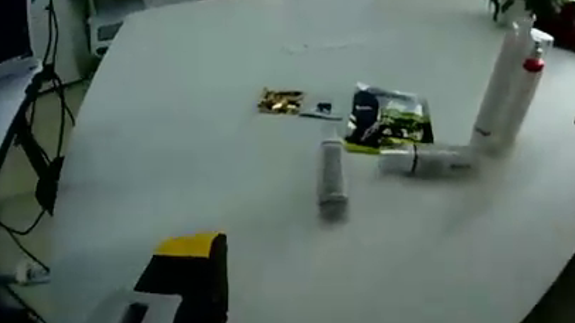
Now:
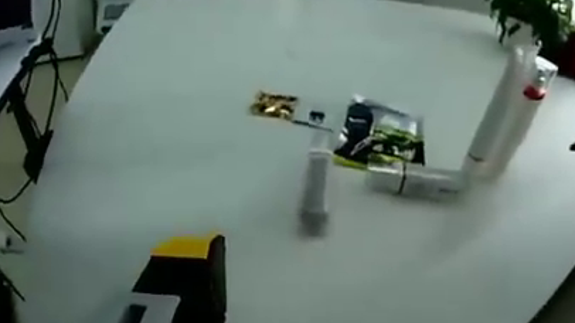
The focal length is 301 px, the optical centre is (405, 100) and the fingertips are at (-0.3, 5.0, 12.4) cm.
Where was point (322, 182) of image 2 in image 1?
[338, 170]
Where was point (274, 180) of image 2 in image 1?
[288, 174]
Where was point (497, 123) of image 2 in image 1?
[501, 98]
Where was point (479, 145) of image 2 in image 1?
[485, 119]
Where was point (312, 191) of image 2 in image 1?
[329, 180]
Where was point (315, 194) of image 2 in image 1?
[332, 182]
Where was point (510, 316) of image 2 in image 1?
[522, 292]
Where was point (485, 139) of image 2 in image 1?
[490, 114]
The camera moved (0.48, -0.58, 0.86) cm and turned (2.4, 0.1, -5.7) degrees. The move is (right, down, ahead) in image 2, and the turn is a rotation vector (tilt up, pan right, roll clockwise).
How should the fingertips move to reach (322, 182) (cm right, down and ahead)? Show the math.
In image 1: (338, 170)
Lens distortion: small
Corrected for the turn = (338, 170) rotated by (-2.4, -0.1, 5.7) degrees = (329, 176)
Shift in x = 329 - 322 = 7 px, too small to triangulate
Depth ≈ 27.8 cm
Right of the camera ≈ -8.1 cm
Down from the camera ≈ 8.0 cm
From the fingertips = (right, down, depth) - fingertips = (-8.1, 8.0, 27.8) - (-0.3, 5.0, 12.4) = (-7.8, 3.0, 15.4) cm
Would the fingertips close on that exact spot? no
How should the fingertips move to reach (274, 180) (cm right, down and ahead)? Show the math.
In image 1: (288, 174)
Lens distortion: too large to triangulate
Depth ≈ 29.5 cm
Right of the camera ≈ -14.2 cm
Down from the camera ≈ 8.6 cm
From the fingertips = (right, down, depth) - fingertips = (-14.2, 8.6, 29.5) - (-0.3, 5.0, 12.4) = (-13.9, 3.6, 17.1) cm
Would the fingertips close on that exact spot? no
